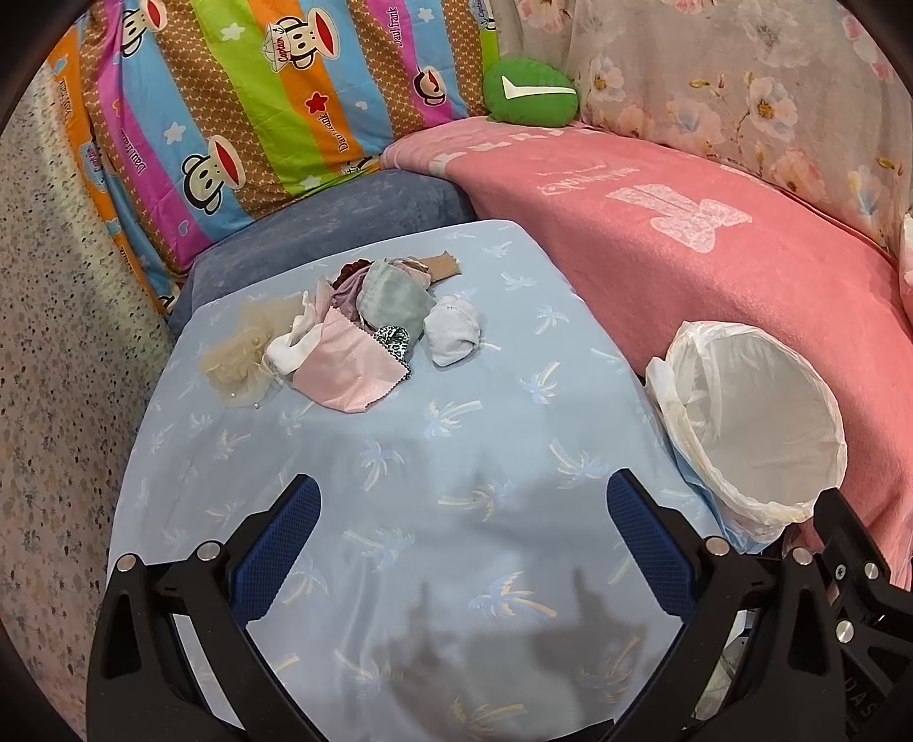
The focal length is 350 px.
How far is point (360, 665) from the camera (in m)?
0.177
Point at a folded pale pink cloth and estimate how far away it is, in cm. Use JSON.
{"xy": [348, 371], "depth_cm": 33.5}
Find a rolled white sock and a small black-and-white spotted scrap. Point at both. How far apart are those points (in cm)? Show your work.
Rolled white sock: at (454, 331), depth ≈ 34.2 cm
Small black-and-white spotted scrap: at (394, 341), depth ≈ 36.2 cm
Gap in the image plane ≈ 6.4 cm
Depth gap = 36.2 - 34.2 = 2.0 cm
Straight-line distance = √(gap in the image plane² + depth gap²) = √(6.4² + 2.0²) = 6.7 cm
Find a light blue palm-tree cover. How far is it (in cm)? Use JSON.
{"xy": [400, 457], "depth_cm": 29.6}
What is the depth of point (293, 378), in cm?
35.8
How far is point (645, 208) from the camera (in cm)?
47.1
